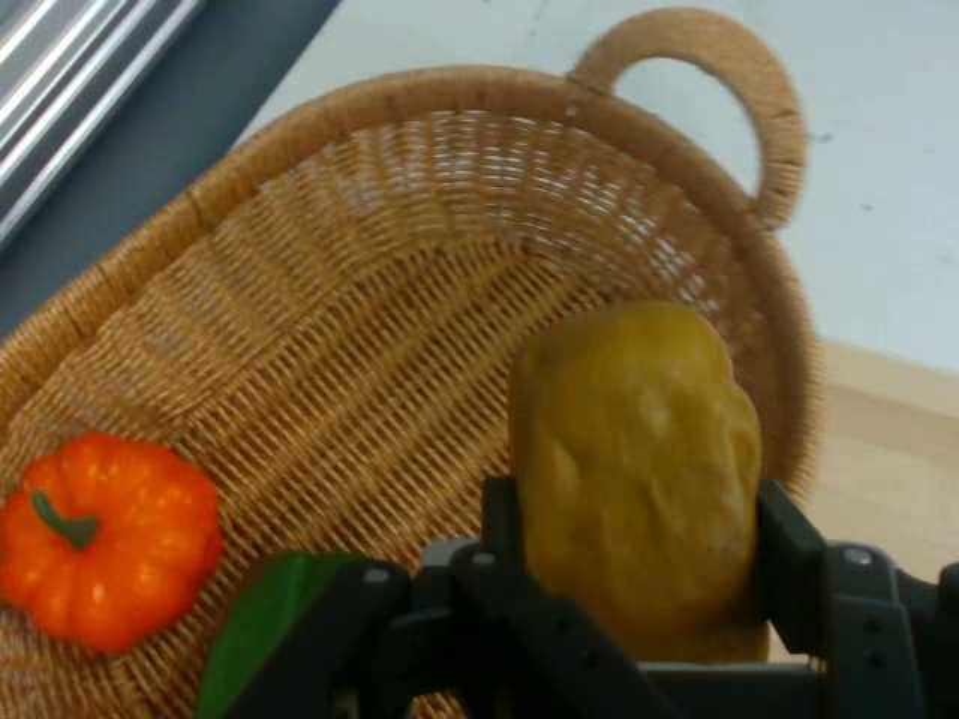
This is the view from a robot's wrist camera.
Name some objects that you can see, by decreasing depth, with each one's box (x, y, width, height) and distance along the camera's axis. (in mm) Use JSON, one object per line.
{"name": "wicker basket", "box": [0, 9, 820, 709], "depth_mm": 423}
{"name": "orange pumpkin", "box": [0, 433, 222, 219], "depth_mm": 331}

